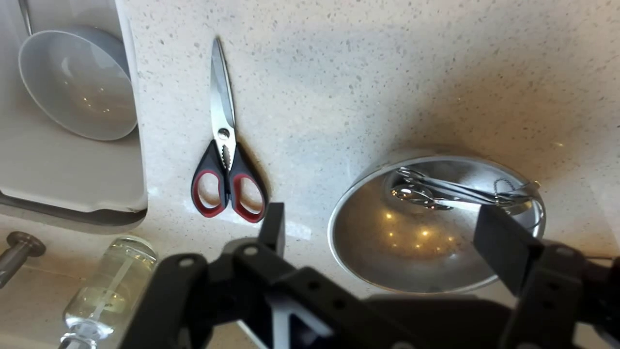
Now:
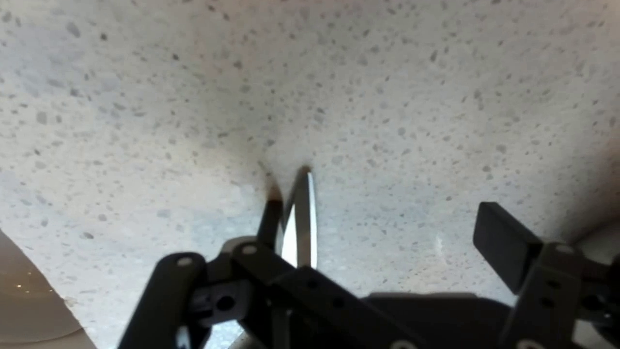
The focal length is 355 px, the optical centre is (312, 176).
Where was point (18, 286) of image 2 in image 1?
[84, 99]
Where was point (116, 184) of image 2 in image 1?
[182, 21]
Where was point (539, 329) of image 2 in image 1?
on the gripper
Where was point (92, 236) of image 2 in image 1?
[163, 43]
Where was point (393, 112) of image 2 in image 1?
[308, 36]
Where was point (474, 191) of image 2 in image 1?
[343, 98]
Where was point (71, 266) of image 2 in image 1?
[148, 54]
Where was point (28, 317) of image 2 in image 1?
[85, 120]
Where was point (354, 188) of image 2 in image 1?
[284, 69]
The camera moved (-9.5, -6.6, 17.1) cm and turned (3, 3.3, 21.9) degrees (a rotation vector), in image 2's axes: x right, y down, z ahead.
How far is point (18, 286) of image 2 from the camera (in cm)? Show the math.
Same point in image 1: (84, 99)
Lens distortion: small
Without the rotation = (84, 99) rotated by (-3, -3.3, -21.9) degrees = (46, 213)
Disparity in y = 213 − 286 = -73 px
Pixels from centre = 213 − 176 = 37 px
Depth = (focal length × move down − pixels from centre × move ahead) / disparity = (355 × (-6.6) − 37 × 17.1) / (-73) = (-2343 − 632.7) / (-73) = -2975.7 / (-73) = 40.8 cm
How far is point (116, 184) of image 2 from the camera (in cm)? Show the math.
Same point in image 1: (182, 21)
Lens distortion: small
Without the rotation = (182, 21) rotated by (-3, -3.3, -21.9) degrees = (115, 102)
Disparity in y = 102 − 184 = -82 px
Pixels from centre = 102 − 176 = -74 px
Depth = (focal length × move down − pixels from centre × move ahead) / disparity = (355 × (-6.6) − (-74) × 17.1) / (-82) = (-2343 − (-1265.4)) / (-82) = -1077.6 / (-82) = 13.1 cm
